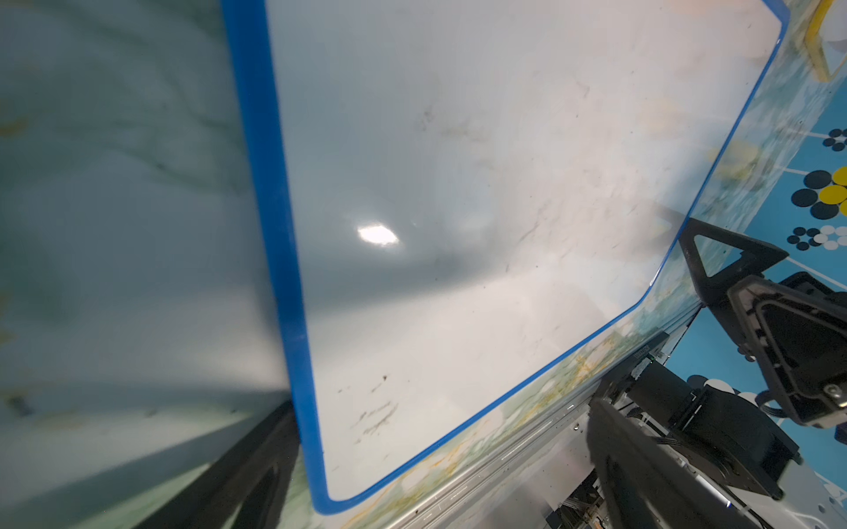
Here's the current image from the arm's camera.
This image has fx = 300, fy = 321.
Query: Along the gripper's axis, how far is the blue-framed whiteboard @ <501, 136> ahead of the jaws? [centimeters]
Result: 3.3 cm.
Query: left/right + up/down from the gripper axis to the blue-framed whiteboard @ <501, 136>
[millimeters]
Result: To line the gripper up with the blue-framed whiteboard @ <501, 136> in its own frame, it should move 19 mm to the right and 76 mm up.
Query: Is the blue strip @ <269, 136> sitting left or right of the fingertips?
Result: Left, no doubt.
